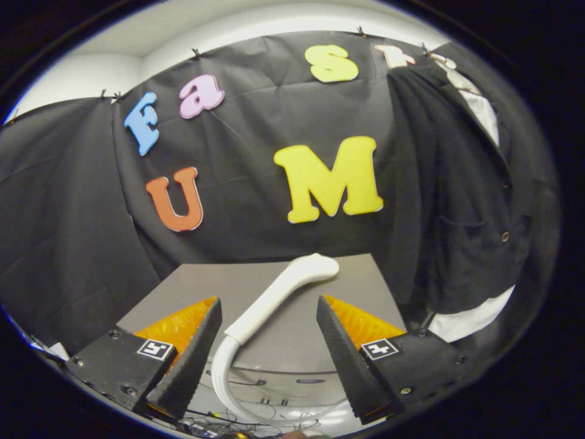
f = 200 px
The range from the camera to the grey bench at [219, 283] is 38.3cm.
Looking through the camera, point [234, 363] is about 17.7cm away.
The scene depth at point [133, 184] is 68.4cm.
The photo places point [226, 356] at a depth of 17.4cm.
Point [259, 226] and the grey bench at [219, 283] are 42.0cm apart.
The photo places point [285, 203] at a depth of 72.9cm.
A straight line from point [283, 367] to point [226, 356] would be 7.2cm long.
